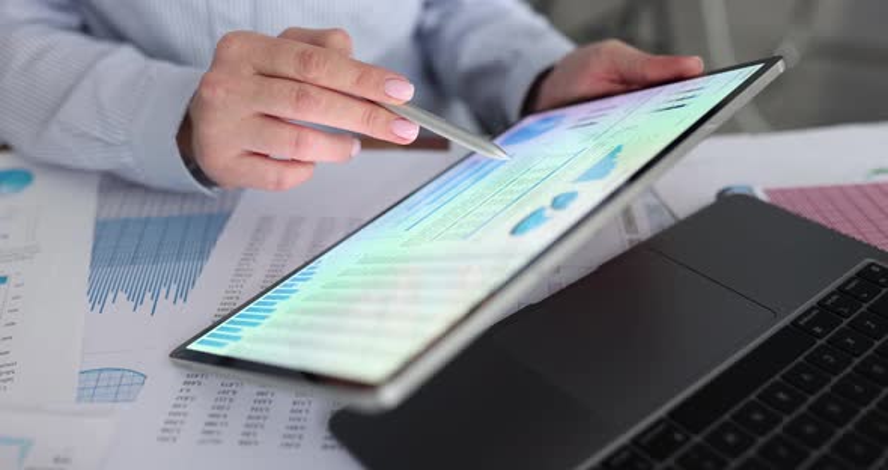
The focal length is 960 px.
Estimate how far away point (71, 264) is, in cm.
54.3
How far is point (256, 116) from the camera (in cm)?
50.1
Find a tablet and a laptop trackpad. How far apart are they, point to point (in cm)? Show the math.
Tablet: pixel (465, 243), depth ~ 40.3 cm
Laptop trackpad: pixel (632, 335), depth ~ 45.1 cm
Offset in the image plane ~ 9.0 cm
Depth offset = 45.1 - 40.3 = 4.8 cm
Distance = sqrt(offset in the image plane**2 + depth offset**2) = sqrt(9.0**2 + 4.8**2) = 10.2 cm
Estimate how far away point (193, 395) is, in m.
0.455
